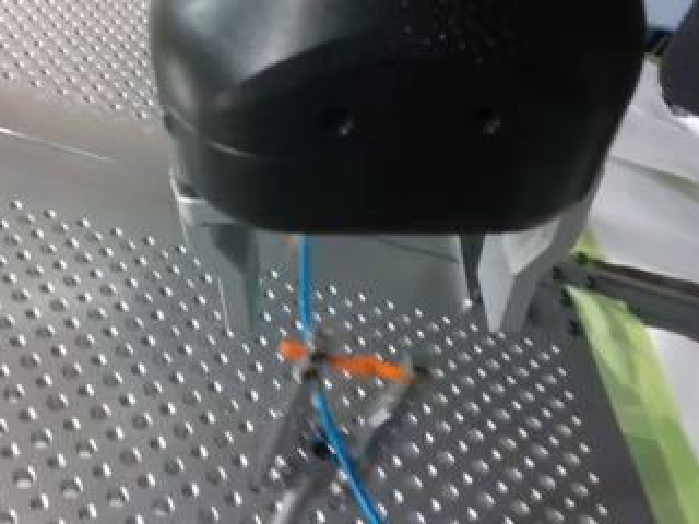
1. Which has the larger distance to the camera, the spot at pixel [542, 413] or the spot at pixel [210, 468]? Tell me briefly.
Probably the spot at pixel [542, 413].
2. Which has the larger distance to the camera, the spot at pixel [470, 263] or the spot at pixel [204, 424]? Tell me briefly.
Probably the spot at pixel [470, 263].
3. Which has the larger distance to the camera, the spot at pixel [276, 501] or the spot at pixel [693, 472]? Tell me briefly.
Probably the spot at pixel [693, 472].
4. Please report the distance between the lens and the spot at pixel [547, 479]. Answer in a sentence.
The spot at pixel [547, 479] sits about 14.7 in away.
